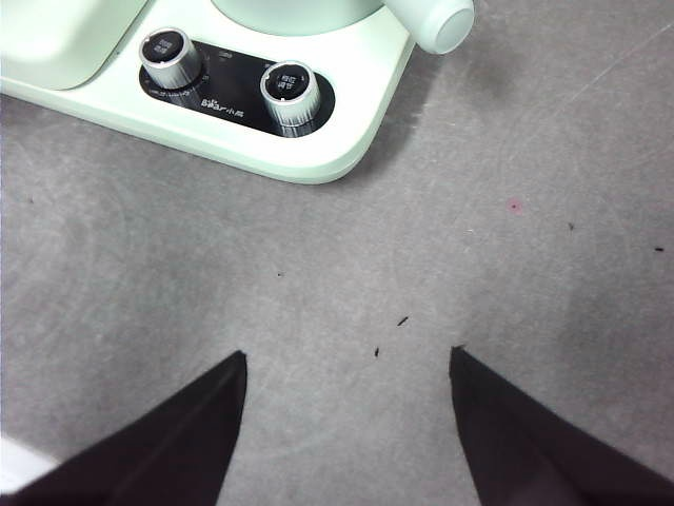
### please estimate depth for the surface at (277, 287)
I need it in inches. Round it. Tell me briefly.
Around 12 in.

### how far the surface at (134, 51) from the surface at (277, 287)
I need it in inches. Round it. Tell me briefly.
~7 in

### How far is the surface at (348, 27) from me, looking through this camera? I need it in inches. Round it. Tell me briefly.
It's about 12 in away.

### At what distance from the camera does the surface at (293, 203) appear? I need it in inches. Round it. Tell me briefly.
Around 13 in.

### What's the spatial distance between the surface at (66, 24) and the surface at (182, 196)? I need it in inches. Round it. Tell me briefly.
Straight line: 5 in.

### What's the depth to the surface at (182, 196)? I need it in inches. Round it. Tell me briefly.
14 in.

### For this image, determine the depth of the surface at (66, 24). I need it in inches. Round it. Tell me briefly.
The camera is 12 in from the surface at (66, 24).

### What's the camera's distance to the surface at (343, 346)? I need it in inches. Round it. Tell me briefly.
12 in, roughly.

